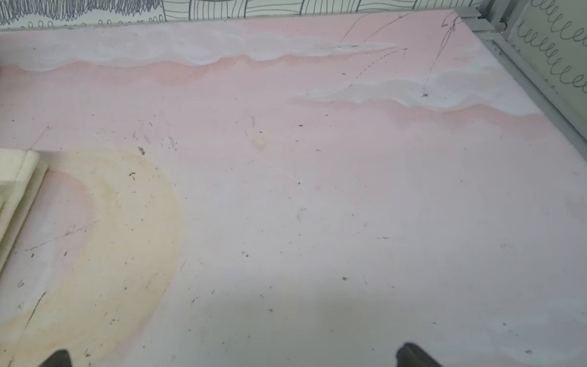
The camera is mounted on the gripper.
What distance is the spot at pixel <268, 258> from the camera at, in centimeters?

19.1

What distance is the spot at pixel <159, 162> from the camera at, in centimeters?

22.5

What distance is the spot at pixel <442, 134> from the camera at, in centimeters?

26.7

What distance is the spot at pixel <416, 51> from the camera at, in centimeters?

33.7

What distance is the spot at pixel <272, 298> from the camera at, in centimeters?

17.7

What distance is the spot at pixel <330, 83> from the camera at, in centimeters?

29.8

